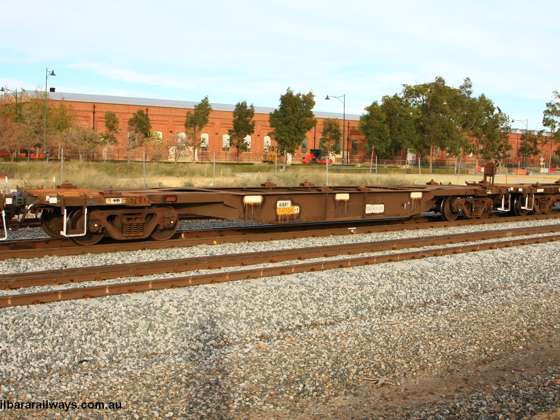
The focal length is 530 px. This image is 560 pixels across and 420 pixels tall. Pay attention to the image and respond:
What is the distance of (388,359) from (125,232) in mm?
6498

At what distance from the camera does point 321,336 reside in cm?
633

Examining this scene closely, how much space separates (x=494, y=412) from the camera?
460 centimetres

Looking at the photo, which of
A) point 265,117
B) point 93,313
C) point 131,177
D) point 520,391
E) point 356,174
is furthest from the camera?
point 265,117

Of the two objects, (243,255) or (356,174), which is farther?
(356,174)

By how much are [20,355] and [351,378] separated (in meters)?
3.27

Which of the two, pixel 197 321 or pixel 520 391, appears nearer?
pixel 520 391

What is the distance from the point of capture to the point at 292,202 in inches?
496

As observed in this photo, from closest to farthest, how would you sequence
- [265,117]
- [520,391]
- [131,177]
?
[520,391]
[131,177]
[265,117]

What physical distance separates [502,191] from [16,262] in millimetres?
13393

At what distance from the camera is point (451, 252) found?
10678mm

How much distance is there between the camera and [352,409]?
4.65 m

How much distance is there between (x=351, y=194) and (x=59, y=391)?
973 centimetres

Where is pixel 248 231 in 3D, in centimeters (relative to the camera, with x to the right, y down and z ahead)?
(-77, 53, 1300)

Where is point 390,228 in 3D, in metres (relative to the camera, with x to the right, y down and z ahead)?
(2.95, 0.48, 13.93)

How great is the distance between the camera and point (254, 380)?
17.0 feet

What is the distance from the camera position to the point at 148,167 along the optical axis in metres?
30.9

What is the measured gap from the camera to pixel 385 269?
8871 mm

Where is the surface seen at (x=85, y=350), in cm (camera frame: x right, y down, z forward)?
(-200, 145, 547)

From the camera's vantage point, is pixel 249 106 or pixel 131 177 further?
pixel 249 106

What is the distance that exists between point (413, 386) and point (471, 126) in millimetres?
56305

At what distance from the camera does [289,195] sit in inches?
495

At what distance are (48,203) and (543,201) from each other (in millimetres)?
15824
